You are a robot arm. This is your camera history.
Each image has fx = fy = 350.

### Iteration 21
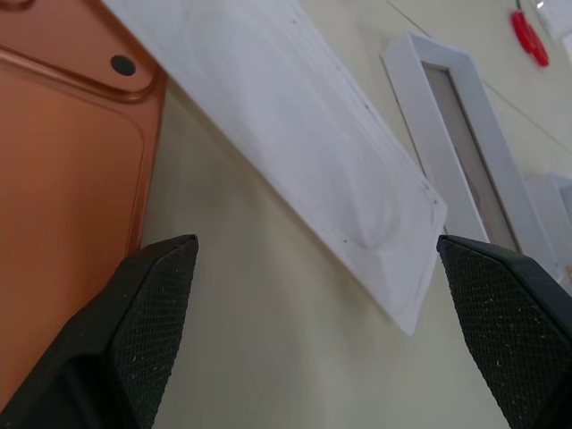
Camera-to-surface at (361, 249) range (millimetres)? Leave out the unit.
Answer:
153

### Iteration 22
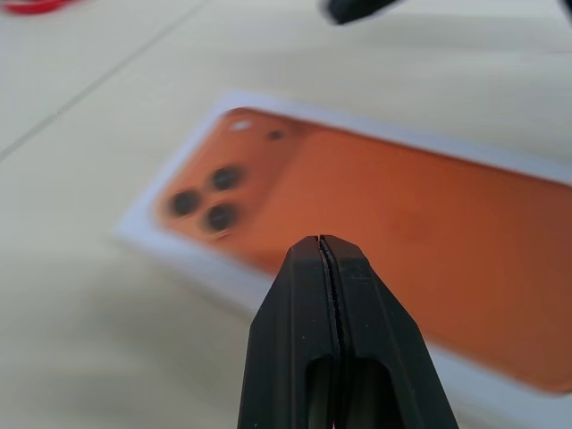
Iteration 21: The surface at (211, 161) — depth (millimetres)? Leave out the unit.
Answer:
124

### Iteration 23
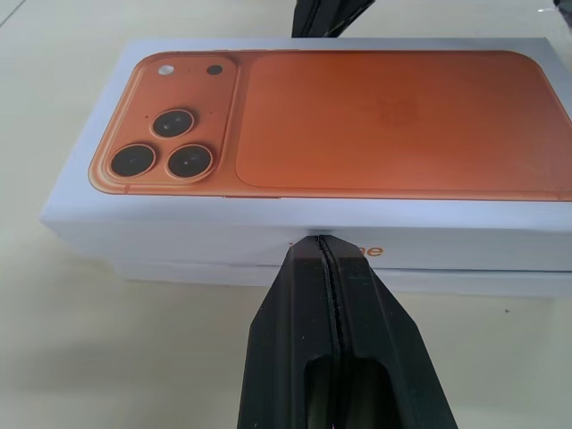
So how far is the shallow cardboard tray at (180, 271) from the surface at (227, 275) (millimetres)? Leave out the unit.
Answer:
17
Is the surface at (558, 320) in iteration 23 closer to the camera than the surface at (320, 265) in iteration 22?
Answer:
No
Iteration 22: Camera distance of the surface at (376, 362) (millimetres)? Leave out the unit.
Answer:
57
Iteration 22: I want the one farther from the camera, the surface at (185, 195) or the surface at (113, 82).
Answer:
surface at (113, 82)
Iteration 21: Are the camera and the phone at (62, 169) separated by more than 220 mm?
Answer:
No
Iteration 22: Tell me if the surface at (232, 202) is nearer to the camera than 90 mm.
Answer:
No
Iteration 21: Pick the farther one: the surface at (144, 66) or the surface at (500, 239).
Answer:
surface at (500, 239)
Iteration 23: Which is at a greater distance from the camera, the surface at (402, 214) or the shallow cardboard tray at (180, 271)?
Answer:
shallow cardboard tray at (180, 271)
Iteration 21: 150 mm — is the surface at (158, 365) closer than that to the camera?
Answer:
Yes
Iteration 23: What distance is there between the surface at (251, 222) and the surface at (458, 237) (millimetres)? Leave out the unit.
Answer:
55
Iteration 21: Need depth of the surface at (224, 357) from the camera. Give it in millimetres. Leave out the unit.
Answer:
106
